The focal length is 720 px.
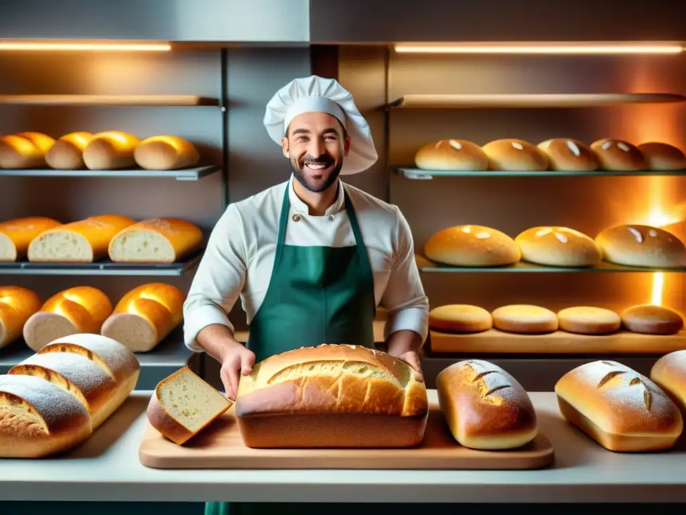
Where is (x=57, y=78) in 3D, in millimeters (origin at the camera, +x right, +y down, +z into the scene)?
(-1290, -808, 3264)

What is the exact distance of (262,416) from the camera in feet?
4.35

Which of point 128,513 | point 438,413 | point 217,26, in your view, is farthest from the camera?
point 217,26

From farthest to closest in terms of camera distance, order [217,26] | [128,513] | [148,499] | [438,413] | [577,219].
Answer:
[577,219]
[217,26]
[128,513]
[438,413]
[148,499]

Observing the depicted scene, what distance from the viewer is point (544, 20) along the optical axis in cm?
282

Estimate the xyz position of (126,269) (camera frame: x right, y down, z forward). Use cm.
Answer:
(-88, 5, 292)

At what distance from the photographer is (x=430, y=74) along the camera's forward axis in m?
3.29

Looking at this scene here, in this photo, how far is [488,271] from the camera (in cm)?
297

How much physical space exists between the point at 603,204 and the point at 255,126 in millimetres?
1649

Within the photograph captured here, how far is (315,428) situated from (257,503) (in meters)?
0.32

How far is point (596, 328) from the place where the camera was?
3.02 meters

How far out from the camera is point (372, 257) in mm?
2066

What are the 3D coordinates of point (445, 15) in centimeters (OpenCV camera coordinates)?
(40, -94, 281)

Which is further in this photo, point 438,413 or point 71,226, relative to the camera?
point 71,226

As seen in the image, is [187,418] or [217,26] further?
[217,26]

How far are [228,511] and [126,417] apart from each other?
11.8 inches

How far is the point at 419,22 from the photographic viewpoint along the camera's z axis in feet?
9.22

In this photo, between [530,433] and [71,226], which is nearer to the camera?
[530,433]

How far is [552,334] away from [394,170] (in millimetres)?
960

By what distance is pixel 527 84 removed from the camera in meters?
3.29

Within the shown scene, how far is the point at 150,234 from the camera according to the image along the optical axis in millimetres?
2938

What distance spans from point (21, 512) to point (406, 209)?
6.71ft

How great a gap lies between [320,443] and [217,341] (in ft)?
1.61
